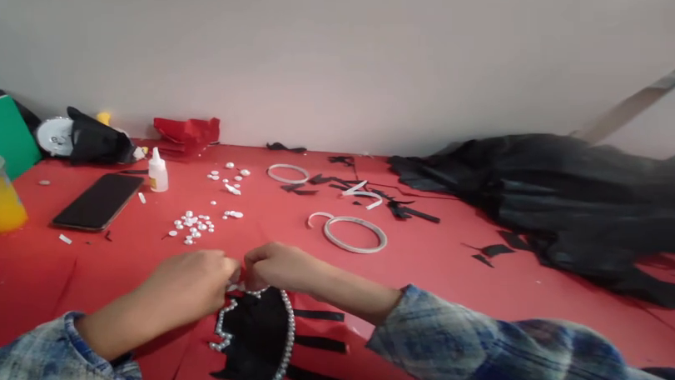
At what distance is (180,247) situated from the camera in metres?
0.288

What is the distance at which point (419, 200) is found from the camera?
589 millimetres

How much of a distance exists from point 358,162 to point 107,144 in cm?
54.5

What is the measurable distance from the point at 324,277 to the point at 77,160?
50.4cm

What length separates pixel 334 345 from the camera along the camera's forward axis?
10.11 inches

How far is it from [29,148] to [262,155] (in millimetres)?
458

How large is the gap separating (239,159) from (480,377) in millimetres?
512

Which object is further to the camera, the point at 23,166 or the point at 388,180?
the point at 388,180

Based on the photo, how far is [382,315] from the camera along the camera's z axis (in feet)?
0.691

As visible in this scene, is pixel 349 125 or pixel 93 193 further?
pixel 349 125

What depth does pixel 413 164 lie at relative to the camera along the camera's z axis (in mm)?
728

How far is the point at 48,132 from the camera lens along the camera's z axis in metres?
0.328

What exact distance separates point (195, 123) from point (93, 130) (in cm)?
20.2

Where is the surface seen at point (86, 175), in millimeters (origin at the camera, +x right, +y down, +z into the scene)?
(-413, -41, 338)

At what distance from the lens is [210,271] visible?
0.632 feet

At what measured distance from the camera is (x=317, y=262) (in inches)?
9.29

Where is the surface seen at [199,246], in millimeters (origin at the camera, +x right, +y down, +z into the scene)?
(-168, 97, 302)

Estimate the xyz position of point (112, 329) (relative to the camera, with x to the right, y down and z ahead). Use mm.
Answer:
(-140, 124, 127)

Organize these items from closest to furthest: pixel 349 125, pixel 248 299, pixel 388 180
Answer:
pixel 248 299
pixel 388 180
pixel 349 125

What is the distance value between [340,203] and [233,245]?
0.231 meters

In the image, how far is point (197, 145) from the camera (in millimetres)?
550

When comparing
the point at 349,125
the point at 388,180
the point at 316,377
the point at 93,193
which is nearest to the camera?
the point at 316,377
